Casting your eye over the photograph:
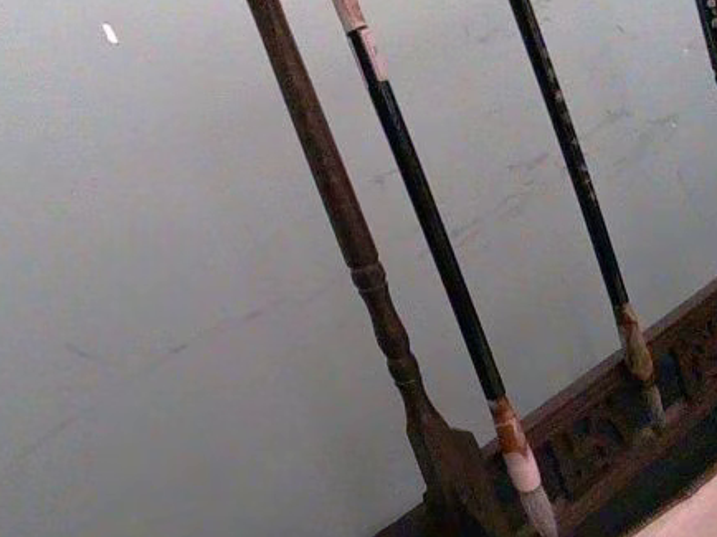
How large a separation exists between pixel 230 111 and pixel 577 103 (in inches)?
9.64

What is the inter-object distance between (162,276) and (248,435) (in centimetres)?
11.3

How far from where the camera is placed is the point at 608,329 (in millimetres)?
503

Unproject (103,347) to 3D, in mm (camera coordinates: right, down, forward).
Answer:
(-145, 45, 358)

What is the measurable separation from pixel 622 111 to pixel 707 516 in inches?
12.00

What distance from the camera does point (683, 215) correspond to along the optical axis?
1.700ft

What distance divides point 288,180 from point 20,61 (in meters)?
0.156

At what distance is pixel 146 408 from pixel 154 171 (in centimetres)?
13.8

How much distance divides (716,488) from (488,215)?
221 mm

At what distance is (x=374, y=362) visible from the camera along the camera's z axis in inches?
16.81

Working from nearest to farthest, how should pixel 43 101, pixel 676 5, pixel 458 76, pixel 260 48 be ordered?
pixel 43 101, pixel 260 48, pixel 458 76, pixel 676 5

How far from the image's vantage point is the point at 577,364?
1.626 ft

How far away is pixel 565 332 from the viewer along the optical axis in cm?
48.8

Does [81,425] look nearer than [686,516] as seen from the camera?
No

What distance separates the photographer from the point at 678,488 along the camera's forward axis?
0.289m

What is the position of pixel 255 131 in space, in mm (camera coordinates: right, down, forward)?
(-60, -79, 378)

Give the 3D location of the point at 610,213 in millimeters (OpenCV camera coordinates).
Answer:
(183, -39, 489)

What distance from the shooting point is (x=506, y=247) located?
45.8cm

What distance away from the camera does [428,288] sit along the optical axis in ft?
1.425

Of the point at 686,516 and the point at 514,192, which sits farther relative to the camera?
the point at 514,192

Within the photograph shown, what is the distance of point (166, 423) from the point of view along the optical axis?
1.237 feet

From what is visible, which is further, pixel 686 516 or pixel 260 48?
pixel 260 48

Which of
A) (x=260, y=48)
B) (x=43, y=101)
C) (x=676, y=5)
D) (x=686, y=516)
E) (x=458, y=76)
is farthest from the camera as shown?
(x=676, y=5)
